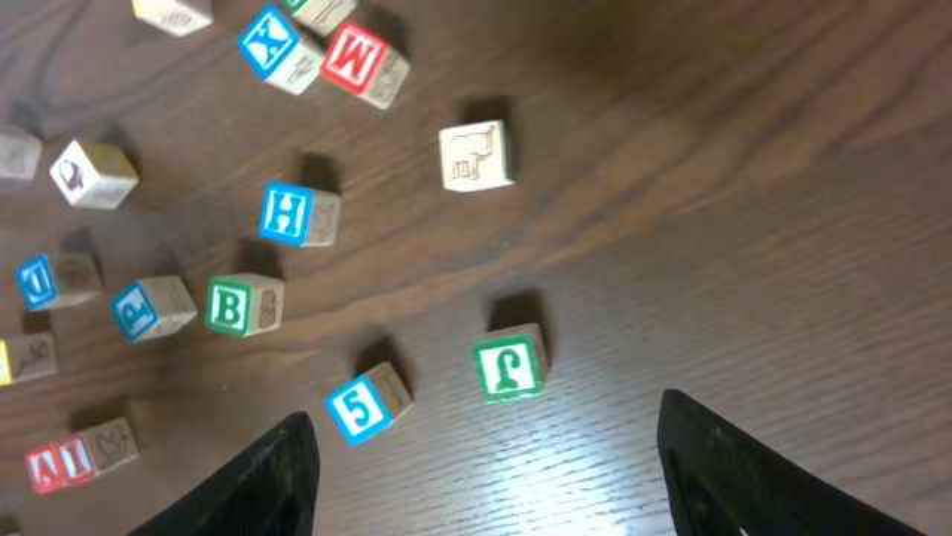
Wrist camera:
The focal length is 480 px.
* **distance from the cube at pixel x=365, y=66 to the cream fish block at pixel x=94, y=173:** 7.6 inches
